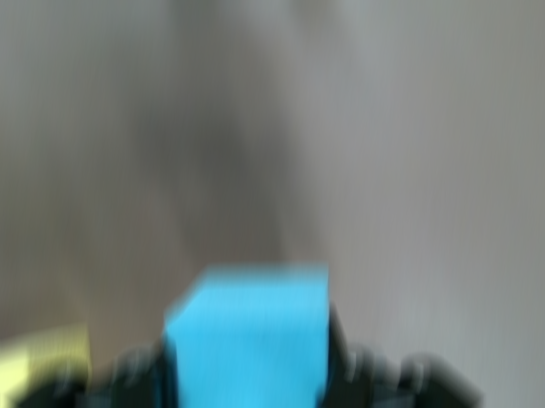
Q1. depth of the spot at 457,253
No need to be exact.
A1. 259 mm

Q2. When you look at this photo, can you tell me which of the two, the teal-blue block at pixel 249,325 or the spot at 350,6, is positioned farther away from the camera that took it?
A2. the spot at 350,6

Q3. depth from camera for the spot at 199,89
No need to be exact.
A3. 311 mm

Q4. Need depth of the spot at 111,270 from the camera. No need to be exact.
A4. 302 mm

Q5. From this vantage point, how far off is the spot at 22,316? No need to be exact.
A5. 309 mm

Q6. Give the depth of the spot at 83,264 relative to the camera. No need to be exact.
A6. 306 mm

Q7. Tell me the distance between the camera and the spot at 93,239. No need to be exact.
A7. 308 mm

